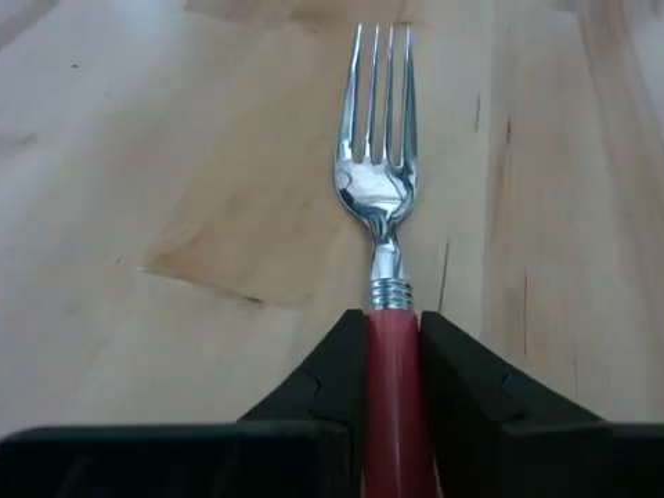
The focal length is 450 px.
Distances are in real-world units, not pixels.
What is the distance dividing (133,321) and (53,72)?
0.091 metres

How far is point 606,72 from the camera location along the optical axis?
166 mm

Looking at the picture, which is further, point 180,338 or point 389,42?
point 389,42

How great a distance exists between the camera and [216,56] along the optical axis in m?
0.150

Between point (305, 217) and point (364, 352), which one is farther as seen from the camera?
point (305, 217)

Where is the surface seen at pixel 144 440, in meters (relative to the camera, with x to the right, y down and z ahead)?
(-0.014, 0.015, 0.035)

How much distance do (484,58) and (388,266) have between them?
0.104m

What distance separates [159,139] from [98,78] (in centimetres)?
3.3

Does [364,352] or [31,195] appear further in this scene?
[31,195]

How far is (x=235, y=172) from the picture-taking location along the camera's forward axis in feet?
0.404

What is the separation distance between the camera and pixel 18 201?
0.112 metres

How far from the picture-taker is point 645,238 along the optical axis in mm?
122

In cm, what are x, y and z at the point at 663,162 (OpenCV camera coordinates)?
(10.8, -2.8, 14.0)

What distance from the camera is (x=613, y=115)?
0.151m

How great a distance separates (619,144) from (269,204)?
0.116 metres

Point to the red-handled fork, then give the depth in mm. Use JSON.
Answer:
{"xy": [381, 180], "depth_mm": 121}

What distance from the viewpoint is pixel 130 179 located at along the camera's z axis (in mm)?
119

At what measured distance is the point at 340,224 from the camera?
0.381 ft
